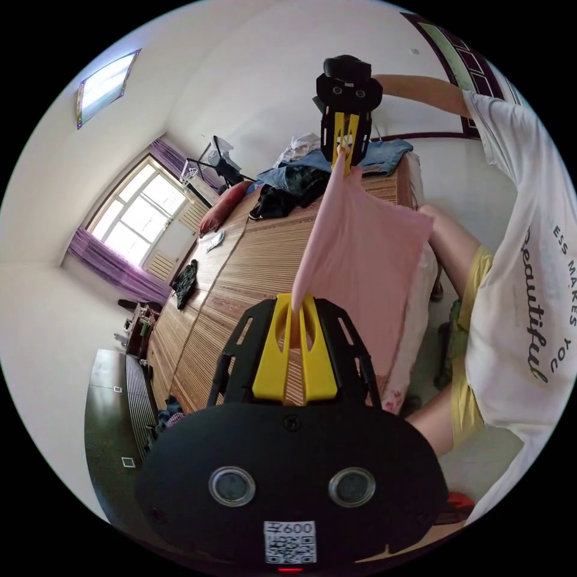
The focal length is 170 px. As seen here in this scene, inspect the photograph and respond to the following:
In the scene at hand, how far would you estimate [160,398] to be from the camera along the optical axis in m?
1.128

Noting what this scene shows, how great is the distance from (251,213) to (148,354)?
2235 mm

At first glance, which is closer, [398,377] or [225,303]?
[398,377]

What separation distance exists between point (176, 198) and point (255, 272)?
201.05 inches

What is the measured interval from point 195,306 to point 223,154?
11.284ft

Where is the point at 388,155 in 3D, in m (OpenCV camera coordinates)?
(0.672, -0.971, 0.830)

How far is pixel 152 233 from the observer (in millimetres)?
3690

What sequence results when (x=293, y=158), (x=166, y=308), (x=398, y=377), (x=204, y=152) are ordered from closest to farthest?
1. (x=398, y=377)
2. (x=293, y=158)
3. (x=166, y=308)
4. (x=204, y=152)

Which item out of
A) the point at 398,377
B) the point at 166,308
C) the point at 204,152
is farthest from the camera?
the point at 204,152

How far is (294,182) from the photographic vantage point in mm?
1040

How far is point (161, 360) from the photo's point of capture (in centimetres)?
137.8

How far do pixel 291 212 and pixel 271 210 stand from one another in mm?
168

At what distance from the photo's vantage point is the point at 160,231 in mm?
3840

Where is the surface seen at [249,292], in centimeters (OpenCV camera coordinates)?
(-27.0, -1.7, 104.7)

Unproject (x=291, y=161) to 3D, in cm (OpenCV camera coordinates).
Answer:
(-0.3, -98.3, 103.1)

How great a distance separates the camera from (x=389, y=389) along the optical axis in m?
0.468

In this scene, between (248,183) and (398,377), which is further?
(248,183)

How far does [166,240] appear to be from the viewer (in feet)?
12.807

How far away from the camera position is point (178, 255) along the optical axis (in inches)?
164.66

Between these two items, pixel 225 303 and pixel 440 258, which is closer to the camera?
pixel 440 258

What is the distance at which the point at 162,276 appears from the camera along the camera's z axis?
3951 millimetres

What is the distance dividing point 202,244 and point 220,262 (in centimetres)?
83.4

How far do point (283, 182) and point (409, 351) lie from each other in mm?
1204
